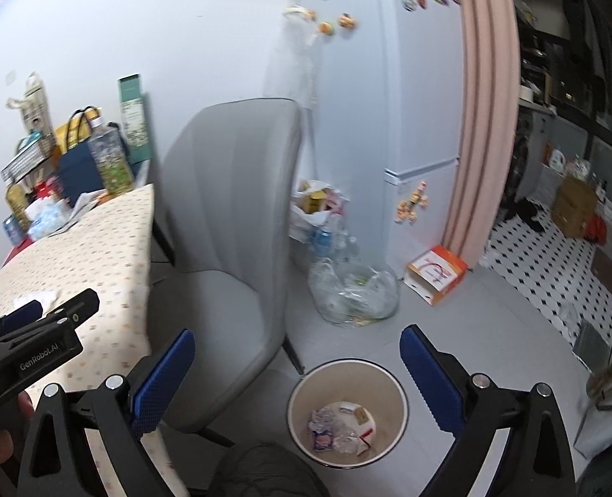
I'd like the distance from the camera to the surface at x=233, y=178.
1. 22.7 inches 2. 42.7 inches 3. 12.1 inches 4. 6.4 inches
1. 22.7 inches
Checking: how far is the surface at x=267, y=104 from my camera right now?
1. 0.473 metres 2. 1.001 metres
1. 0.473 metres
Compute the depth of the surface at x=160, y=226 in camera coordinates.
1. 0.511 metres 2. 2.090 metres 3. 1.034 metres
3. 1.034 metres
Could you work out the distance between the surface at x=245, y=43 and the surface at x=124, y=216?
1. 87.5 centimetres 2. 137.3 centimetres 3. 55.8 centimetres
1. 87.5 centimetres
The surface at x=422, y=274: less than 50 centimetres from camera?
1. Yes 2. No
2. No
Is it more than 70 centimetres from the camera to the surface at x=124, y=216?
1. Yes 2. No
2. No
